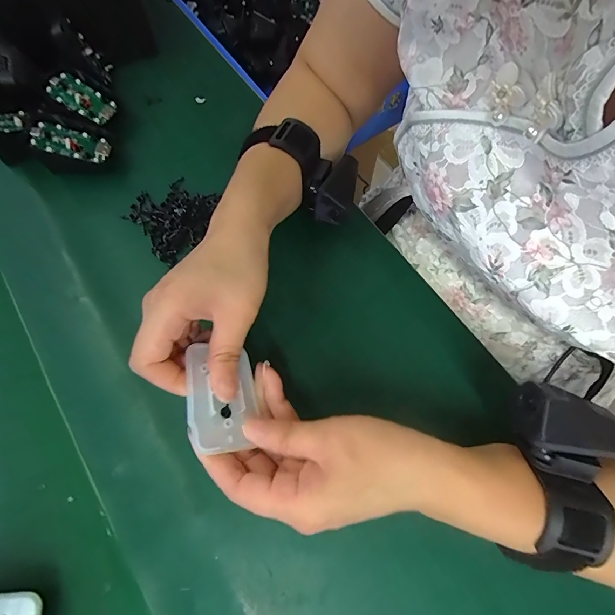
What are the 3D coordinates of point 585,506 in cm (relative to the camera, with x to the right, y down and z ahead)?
(13.8, 9.9, 18.0)

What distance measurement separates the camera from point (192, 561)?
0.234 metres

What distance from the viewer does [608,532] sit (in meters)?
0.179

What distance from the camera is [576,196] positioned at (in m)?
0.181

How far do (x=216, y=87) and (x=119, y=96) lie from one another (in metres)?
0.101

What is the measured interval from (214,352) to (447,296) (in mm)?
213

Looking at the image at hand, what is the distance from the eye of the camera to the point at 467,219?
0.732ft

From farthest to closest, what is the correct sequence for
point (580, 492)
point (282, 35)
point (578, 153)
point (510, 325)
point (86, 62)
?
point (282, 35)
point (86, 62)
point (510, 325)
point (580, 492)
point (578, 153)

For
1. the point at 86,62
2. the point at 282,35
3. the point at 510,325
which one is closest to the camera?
the point at 510,325

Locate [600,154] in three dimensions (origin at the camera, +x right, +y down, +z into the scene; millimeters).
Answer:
(124, -65, 154)

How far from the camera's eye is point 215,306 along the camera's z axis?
214 millimetres

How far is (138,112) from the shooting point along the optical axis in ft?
1.222

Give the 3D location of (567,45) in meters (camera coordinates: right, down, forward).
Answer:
(0.112, -0.113, 0.155)

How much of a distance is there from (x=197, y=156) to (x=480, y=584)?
17.35 inches

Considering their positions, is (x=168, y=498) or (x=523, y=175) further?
(x=168, y=498)

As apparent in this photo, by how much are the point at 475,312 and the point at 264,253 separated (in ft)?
0.635

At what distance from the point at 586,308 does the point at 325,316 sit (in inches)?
7.49

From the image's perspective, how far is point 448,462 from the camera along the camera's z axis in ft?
0.599

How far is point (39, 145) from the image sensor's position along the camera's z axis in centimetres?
32.3

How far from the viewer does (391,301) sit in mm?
326

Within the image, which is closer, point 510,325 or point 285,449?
point 285,449

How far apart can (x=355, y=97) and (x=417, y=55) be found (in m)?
0.088

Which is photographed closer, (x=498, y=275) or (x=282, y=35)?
(x=498, y=275)
